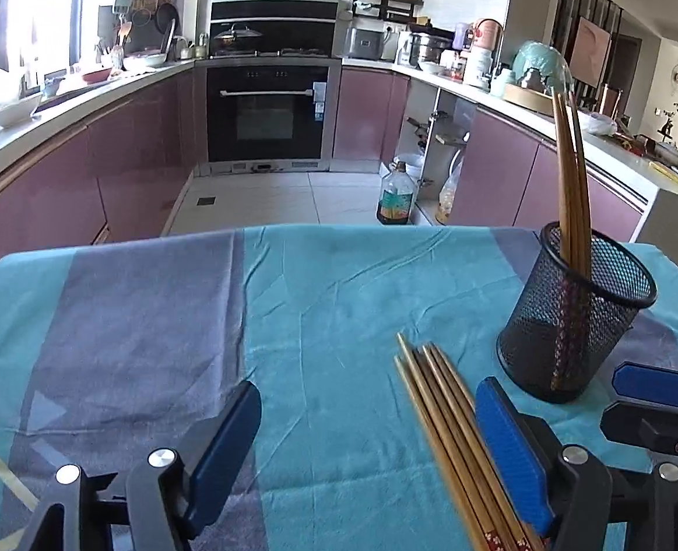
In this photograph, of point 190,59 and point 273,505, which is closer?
point 273,505

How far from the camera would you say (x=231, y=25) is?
1.92 metres

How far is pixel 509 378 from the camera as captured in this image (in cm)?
21.9

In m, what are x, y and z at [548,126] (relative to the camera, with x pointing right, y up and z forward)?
(0.551, 0.407, 0.782)

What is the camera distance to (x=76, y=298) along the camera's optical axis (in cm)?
23.6

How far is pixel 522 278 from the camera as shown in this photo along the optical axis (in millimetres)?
313

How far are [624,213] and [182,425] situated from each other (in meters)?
0.84

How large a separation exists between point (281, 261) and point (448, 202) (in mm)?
1443

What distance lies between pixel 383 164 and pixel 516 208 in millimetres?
1438

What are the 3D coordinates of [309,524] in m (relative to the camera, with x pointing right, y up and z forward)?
(-0.016, -0.116, 0.139)

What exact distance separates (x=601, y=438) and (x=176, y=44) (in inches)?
105.23

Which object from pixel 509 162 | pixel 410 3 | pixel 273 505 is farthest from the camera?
pixel 410 3

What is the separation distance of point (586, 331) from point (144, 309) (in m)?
0.29

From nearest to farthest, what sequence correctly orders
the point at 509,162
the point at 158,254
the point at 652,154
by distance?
the point at 158,254 → the point at 509,162 → the point at 652,154

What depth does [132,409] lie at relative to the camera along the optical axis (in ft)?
0.58

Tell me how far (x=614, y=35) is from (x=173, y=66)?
3.94 m

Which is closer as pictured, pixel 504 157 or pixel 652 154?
pixel 504 157

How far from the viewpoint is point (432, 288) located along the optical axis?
0.949ft

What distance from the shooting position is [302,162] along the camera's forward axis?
2276 millimetres

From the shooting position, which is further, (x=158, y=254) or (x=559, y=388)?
(x=158, y=254)

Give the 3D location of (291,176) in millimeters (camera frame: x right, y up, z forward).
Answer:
(-312, 634, 2246)

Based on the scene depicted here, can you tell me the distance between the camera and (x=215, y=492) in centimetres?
7.3

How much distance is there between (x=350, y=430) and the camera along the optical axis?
0.602 feet
